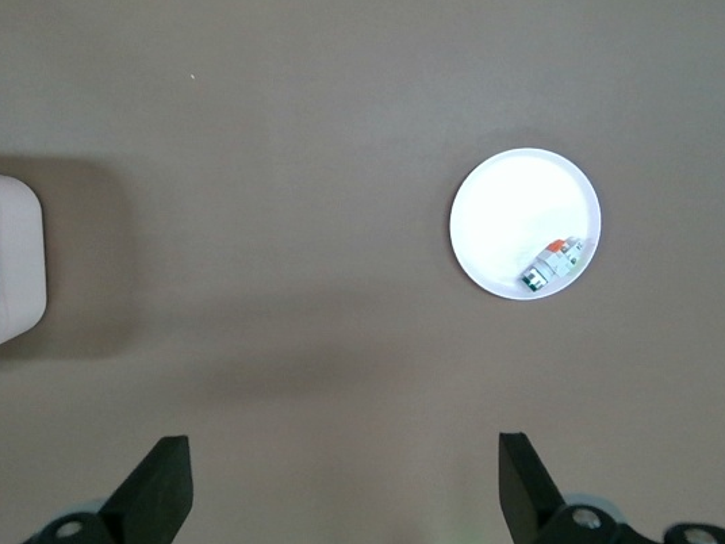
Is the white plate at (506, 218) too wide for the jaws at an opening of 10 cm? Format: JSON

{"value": true}

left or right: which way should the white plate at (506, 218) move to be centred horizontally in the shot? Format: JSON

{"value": "left"}

